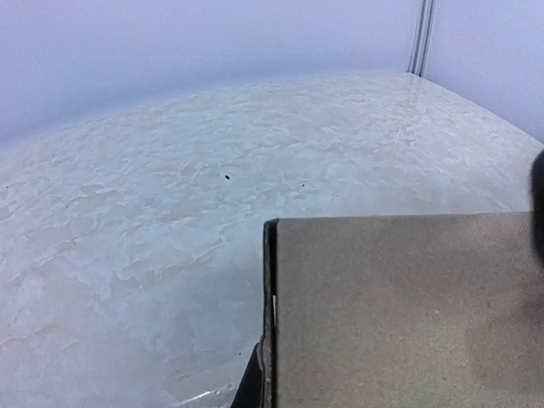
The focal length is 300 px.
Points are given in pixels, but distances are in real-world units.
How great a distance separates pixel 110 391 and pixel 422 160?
33.7 centimetres

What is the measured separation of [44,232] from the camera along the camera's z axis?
201 millimetres

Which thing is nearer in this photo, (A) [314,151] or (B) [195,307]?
(B) [195,307]

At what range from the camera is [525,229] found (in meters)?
0.06

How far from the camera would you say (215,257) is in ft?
0.63

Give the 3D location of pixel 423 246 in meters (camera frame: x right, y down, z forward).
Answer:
(0.035, 0.010, 0.064)

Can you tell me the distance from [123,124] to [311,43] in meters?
0.37

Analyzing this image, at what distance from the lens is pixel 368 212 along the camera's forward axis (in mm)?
230

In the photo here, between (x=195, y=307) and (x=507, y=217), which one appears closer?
(x=507, y=217)

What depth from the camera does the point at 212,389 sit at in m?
0.13

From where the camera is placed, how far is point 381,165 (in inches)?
11.20

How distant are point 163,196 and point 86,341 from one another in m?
0.13

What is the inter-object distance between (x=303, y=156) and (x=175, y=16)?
0.32m

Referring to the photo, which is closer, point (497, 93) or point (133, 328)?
point (133, 328)

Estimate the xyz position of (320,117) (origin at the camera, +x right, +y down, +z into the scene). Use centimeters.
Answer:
(6.1, -11.0, 36.8)

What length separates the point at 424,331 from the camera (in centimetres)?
4.9

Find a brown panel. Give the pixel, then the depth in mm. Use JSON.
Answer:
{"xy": [399, 314], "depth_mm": 52}

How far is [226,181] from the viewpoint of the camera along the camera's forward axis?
0.26m
